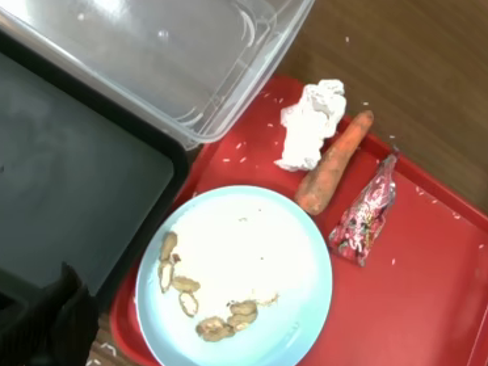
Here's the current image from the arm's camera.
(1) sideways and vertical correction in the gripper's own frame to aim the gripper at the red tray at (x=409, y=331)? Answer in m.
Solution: right: 0.124 m, down: 0.319 m
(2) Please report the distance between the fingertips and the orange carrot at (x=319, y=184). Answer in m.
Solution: ~0.329 m
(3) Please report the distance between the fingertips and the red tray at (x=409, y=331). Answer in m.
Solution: ~0.433 m
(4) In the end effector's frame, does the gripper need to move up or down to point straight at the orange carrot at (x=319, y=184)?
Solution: down
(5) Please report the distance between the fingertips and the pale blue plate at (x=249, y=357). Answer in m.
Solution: ~0.350 m
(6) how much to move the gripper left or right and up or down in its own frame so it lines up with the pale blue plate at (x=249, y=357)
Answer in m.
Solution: left: 0.046 m, down: 0.282 m
